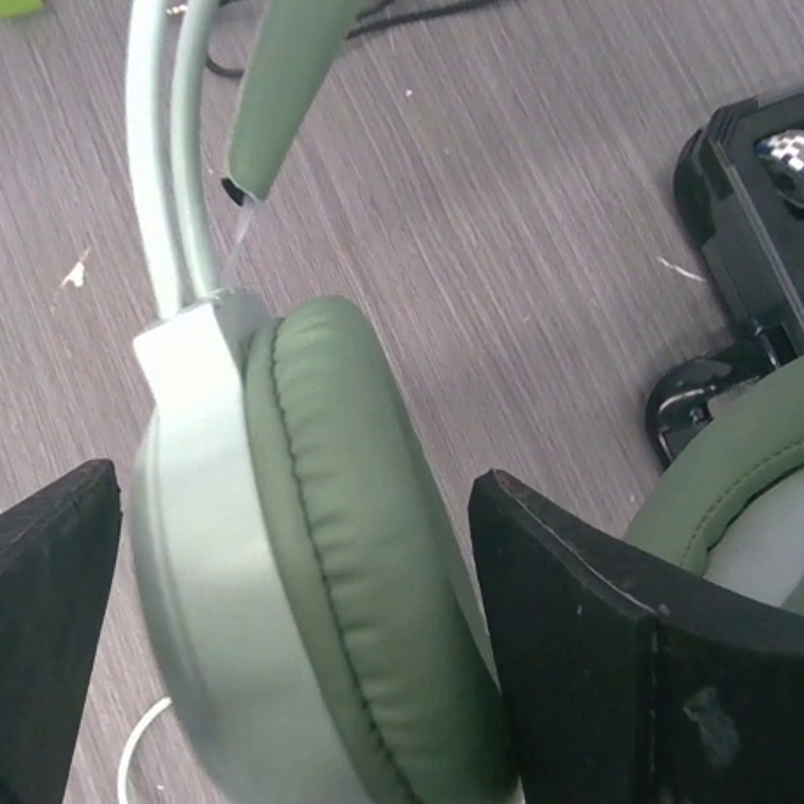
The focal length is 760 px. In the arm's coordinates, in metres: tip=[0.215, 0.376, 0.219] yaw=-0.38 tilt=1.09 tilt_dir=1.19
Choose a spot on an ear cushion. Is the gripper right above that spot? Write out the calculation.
Ear cushion: pixel (355, 509)
Going straight down, the gripper lands at: (291, 483)
Offset right in the picture ≈ 0.009 m
Offset up in the picture ≈ -0.008 m
Picture right, in the arm's axes = (cos(yaw), sin(yaw)) = (cos(-0.38), sin(-0.38)) = (0.929, -0.371)
Picture up, in the arm's axes = (-sin(yaw), cos(yaw)) = (0.371, 0.929)
Move = offset right · picture right + offset up · picture up = 0.009 · (0.929, -0.371) + (-0.008) · (0.371, 0.929) = (0.005, -0.011) m
New position = tip + move = (0.215, 0.376) + (0.005, -0.011) = (0.220, 0.365) m
Length of the move = √(0.005² + (-0.011)²) = 0.012 m
Lined up (within 0.02 m)? 0.012 < 0.02, so yes
